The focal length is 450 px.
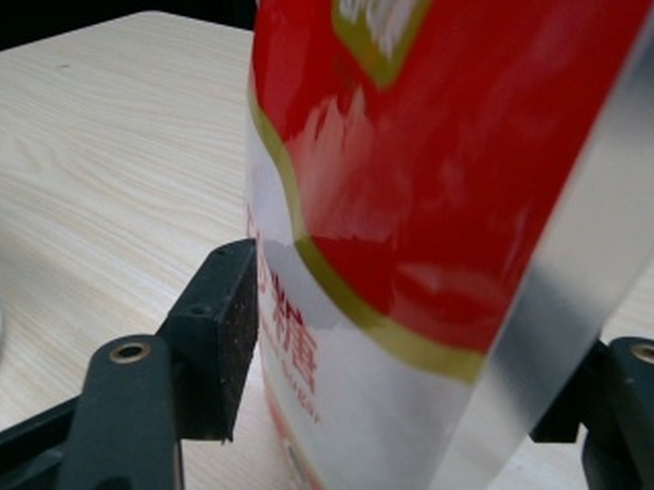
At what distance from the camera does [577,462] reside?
0.602 ft

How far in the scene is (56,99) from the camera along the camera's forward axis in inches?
17.27

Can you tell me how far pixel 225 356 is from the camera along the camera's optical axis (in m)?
0.076

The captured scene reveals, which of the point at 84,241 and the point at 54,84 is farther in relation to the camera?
the point at 54,84

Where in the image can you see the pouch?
[422, 172]

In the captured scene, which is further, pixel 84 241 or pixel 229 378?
pixel 84 241

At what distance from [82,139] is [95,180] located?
70 millimetres

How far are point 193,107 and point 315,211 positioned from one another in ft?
1.277

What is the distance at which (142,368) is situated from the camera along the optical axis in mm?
63

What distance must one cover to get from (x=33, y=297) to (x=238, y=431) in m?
0.147

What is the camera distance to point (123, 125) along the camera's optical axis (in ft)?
1.299

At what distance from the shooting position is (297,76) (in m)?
0.080

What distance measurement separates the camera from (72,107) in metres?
0.426

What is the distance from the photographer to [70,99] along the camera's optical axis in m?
0.439

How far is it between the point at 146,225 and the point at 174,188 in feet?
0.139

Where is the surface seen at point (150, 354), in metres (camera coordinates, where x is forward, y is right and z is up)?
(0.067, -0.027, -0.017)

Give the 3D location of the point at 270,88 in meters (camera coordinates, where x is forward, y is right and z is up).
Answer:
(0.091, -0.012, 0.032)

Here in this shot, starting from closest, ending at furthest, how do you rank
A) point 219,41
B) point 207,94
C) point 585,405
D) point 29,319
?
point 585,405
point 29,319
point 207,94
point 219,41
